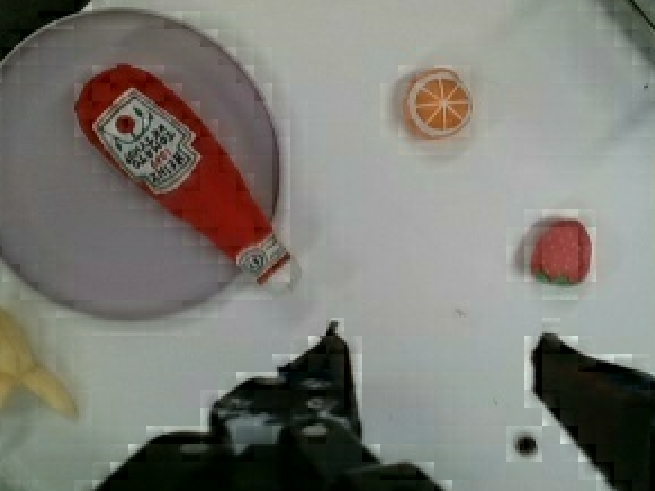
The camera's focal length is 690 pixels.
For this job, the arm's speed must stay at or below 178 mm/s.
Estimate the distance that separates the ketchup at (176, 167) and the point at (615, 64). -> The distance is about 35.8 cm.
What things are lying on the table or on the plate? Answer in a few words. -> Plate, ketchup bottle, orange piece, strawberry, yellow object
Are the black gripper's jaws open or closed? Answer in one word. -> Open
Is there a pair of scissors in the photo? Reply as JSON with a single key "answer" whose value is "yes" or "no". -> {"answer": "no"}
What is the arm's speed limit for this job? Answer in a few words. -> 178 mm/s
